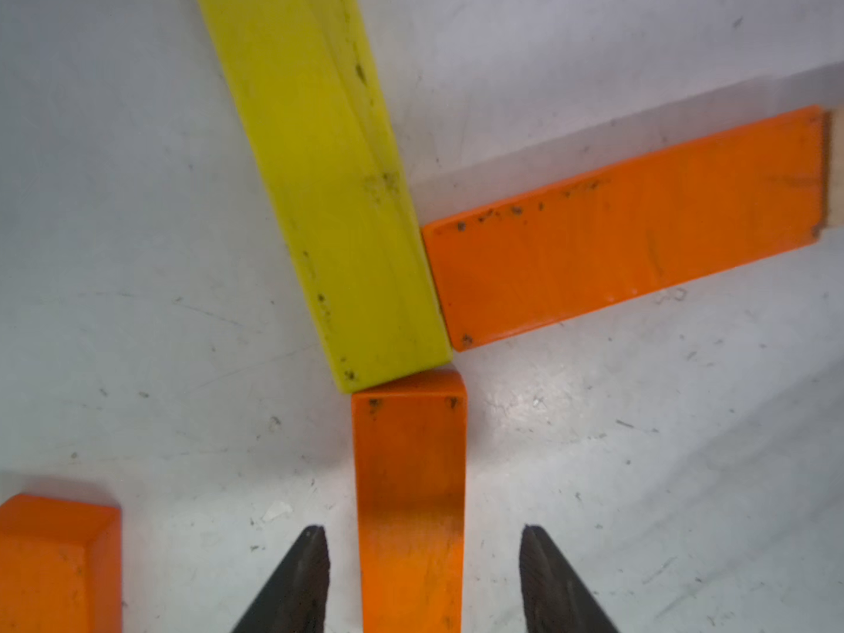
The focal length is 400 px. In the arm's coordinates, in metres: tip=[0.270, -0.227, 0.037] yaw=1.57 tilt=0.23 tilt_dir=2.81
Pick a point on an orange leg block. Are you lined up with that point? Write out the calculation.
Orange leg block: at (409, 455)
Where the gripper would land: (414, 519)
Gap right in the picture ≈ -0.001 m
Gap up in the picture ≈ 0.018 m
Picture right, in the arm's axes = (cos(yaw), sin(yaw)) = (cos(1.57), sin(1.57)) = (0.001, 1.000)
Picture up, in the arm's axes = (-sin(yaw), cos(yaw)) = (-1.000, 0.001)
Move = gap right · picture right + gap up · picture up = -0.001 · (0.001, 1.000) + 0.018 · (-1.000, 0.001) = (-0.018, -0.001) m
Target = tip + move = (0.270, -0.227) + (-0.018, -0.001) = (0.252, -0.228) m
Distance to move = √((-0.018)² + (-0.001)²) = 0.018 m
Lined up (within 0.02 m)? 0.018 < 0.02, so yes
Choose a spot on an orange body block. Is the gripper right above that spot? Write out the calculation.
Orange body block: at (627, 223)
Where the gripper would land: (414, 519)
Gap right in the picture ≈ 0.046 m
Gap up in the picture ≈ 0.071 m
Picture right, in the arm's axes = (cos(yaw), sin(yaw)) = (cos(1.57), sin(1.57)) = (0.001, 1.000)
Picture up, in the arm's axes = (-sin(yaw), cos(yaw)) = (-1.000, 0.001)
Move = gap right · picture right + gap up · picture up = 0.046 · (0.001, 1.000) + 0.071 · (-1.000, 0.001) = (-0.071, 0.046) m
Target = tip + move = (0.270, -0.227) + (-0.071, 0.046) = (0.199, -0.181) m
Distance to move = √((-0.071)² + 0.046²) = 0.085 m
Lined up (within 0.02 m)? 0.085 ≥ 0.02, so no
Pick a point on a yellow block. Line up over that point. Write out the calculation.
Yellow block: at (339, 179)
Where the gripper would land: (414, 519)
Gap right in the picture ≈ -0.015 m
Gap up in the picture ≈ 0.079 m
Picture right, in the arm's axes = (cos(yaw), sin(yaw)) = (cos(1.57), sin(1.57)) = (0.001, 1.000)
Picture up, in the arm's axes = (-sin(yaw), cos(yaw)) = (-1.000, 0.001)
Move = gap right · picture right + gap up · picture up = -0.015 · (0.001, 1.000) + 0.079 · (-1.000, 0.001) = (-0.079, -0.015) m
Target = tip + move = (0.270, -0.227) + (-0.079, -0.015) = (0.191, -0.242) m
Distance to move = √((-0.079)² + (-0.015)²) = 0.080 m
Lined up before the move (within 0.02 m)? 0.080 ≥ 0.02, so no
